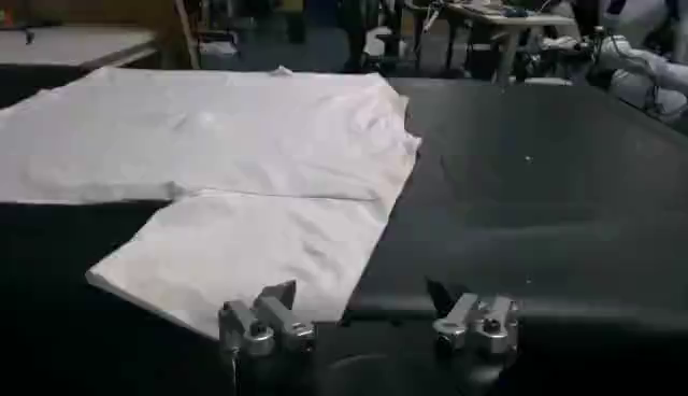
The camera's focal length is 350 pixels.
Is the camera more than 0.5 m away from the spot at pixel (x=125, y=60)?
Yes.

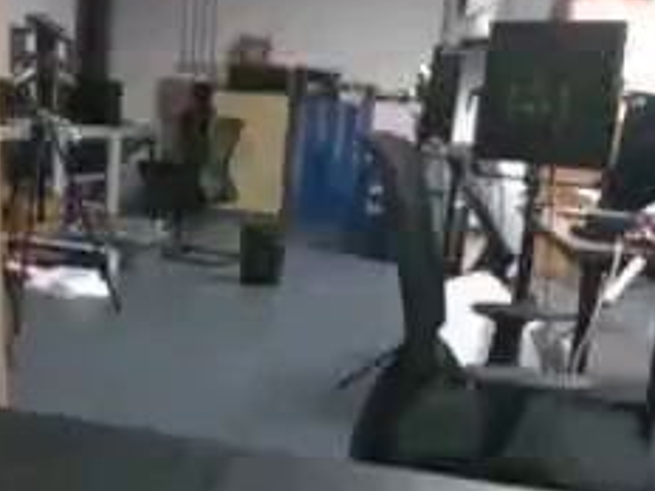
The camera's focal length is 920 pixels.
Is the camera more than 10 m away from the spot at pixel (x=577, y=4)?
No.

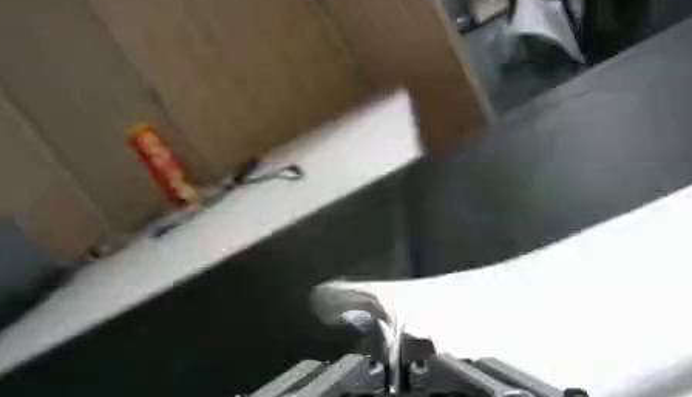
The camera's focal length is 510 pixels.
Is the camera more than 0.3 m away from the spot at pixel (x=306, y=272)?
Yes.

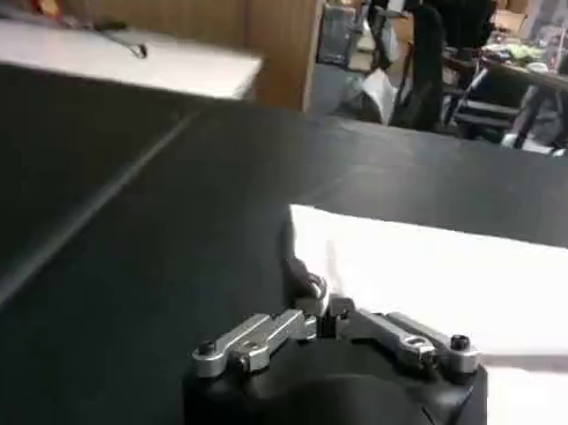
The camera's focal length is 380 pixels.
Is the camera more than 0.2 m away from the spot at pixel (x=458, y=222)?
Yes.

